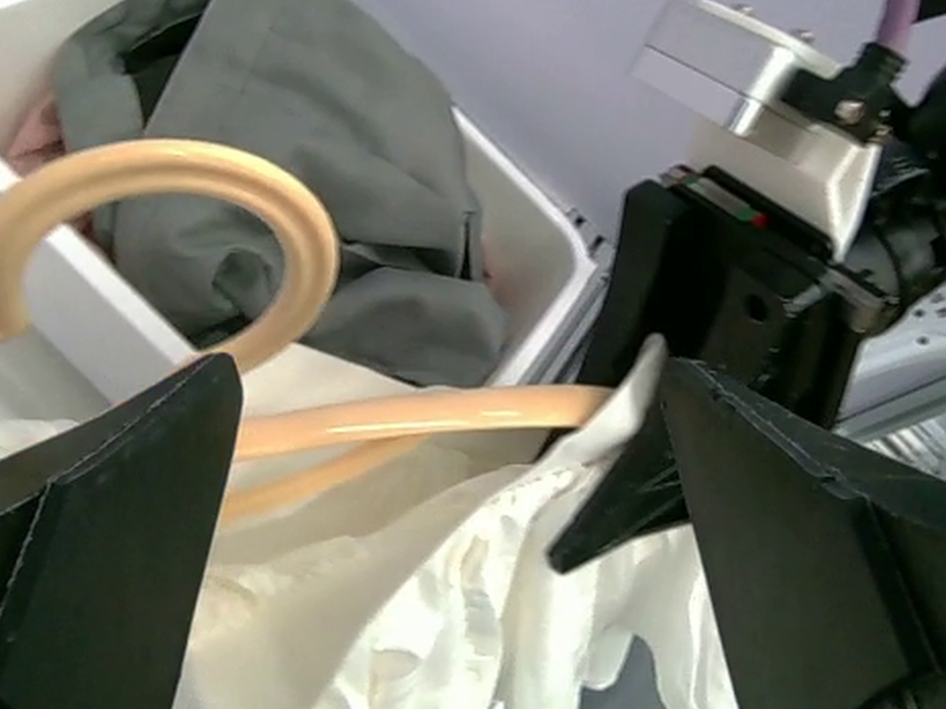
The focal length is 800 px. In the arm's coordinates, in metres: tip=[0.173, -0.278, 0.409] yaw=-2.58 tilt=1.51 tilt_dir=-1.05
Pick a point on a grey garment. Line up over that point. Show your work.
Grey garment: pixel (286, 76)
Where the gripper would land: (269, 541)
Gap right in the image ≈ -0.006 m (as if seen from straight overhead; perspective puts the point's pixel right of the landing spot)
Gap up in the image ≈ 0.299 m
Image right, in the arm's axes = (cos(yaw), sin(yaw)) = (cos(-2.58), sin(-2.58)) = (-0.846, -0.533)
Image up, in the arm's axes = (-sin(yaw), cos(yaw)) = (0.533, -0.846)
Move = gap right × image right + gap up × image up = -0.006 × (-0.846, -0.533) + 0.299 × (0.533, -0.846) = (0.164, -0.250) m
Target = tip + move = (0.173, -0.278) + (0.164, -0.250) = (0.337, -0.528) m
Length of the move = √(0.164² + (-0.250)²) = 0.299 m
Lined up before moving (within 0.02 m)? 0.299 ≥ 0.02, so no
